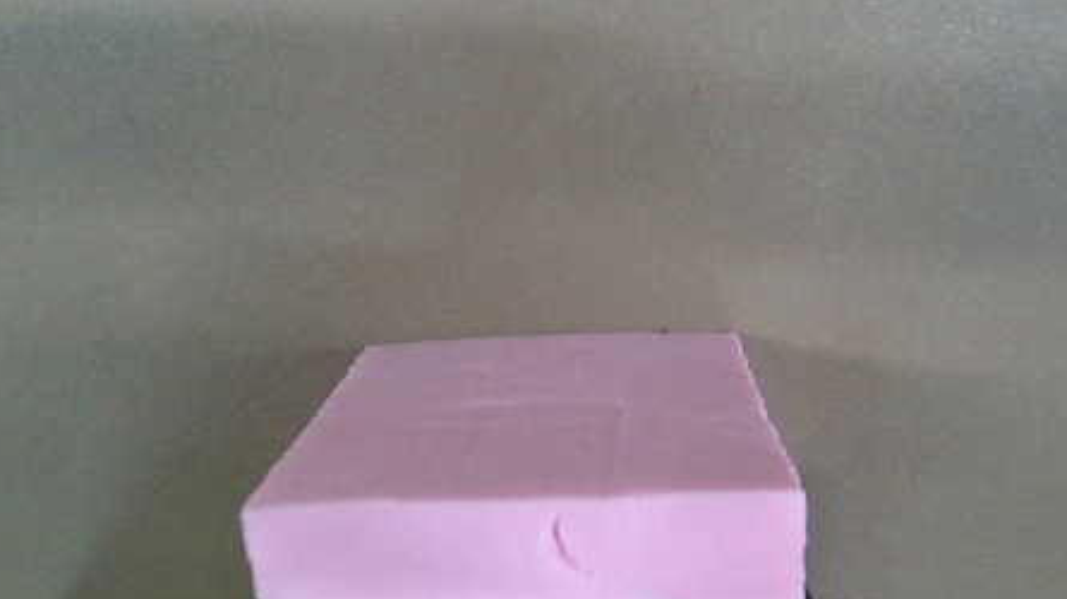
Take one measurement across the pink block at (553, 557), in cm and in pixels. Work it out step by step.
Physical size: about 6.0 cm
Endpoints: (250, 557), (802, 557)
Apparent size = 802 - 250 = 552 px
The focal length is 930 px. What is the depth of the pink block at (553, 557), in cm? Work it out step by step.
Distance = focal length * physical size / apparent size = 930 * 6.0 / 552 = 10.1 cm
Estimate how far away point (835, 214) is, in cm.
15.4
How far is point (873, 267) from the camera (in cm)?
15.6
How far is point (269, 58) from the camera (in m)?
0.150
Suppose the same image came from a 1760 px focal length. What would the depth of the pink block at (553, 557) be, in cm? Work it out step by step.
Distance = focal length * physical size / apparent size = 1760 * 6.0 / 552 = 19.1 cm
